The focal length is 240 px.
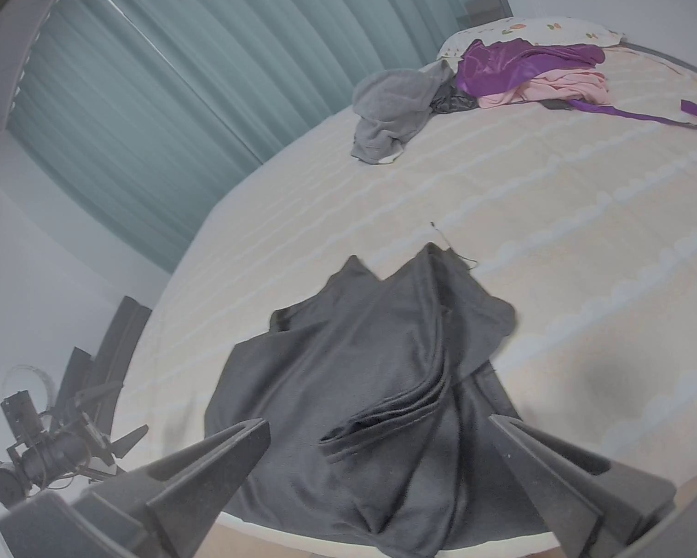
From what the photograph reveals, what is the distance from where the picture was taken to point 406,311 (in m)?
0.172

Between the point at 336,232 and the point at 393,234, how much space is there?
98 millimetres

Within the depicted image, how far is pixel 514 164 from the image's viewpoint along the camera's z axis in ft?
0.737

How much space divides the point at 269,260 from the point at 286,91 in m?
1.376

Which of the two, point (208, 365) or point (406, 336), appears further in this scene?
point (208, 365)

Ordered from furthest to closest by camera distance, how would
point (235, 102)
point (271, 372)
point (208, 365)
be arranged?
point (235, 102) > point (208, 365) > point (271, 372)

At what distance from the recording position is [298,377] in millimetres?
200

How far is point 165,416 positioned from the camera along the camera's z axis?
340 millimetres

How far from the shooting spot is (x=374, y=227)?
0.293 m

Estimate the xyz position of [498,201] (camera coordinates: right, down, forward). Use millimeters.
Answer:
(148, -81, 207)

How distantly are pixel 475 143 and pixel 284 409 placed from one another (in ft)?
1.303

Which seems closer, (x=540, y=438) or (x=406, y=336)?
(x=540, y=438)

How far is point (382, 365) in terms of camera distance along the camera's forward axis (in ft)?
0.509

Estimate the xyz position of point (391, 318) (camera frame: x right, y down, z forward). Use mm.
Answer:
(33, 30, 178)

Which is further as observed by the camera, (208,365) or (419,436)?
(208,365)

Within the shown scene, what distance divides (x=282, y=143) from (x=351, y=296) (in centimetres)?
158.5

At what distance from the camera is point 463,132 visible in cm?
32.5

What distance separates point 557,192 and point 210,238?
40.40 inches

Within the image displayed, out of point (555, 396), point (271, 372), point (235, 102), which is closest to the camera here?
point (555, 396)

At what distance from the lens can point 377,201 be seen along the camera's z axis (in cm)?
32.5

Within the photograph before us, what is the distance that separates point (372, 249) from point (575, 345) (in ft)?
0.698

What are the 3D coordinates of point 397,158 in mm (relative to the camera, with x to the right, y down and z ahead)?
(79, -204, 379)

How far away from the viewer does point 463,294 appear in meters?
0.165
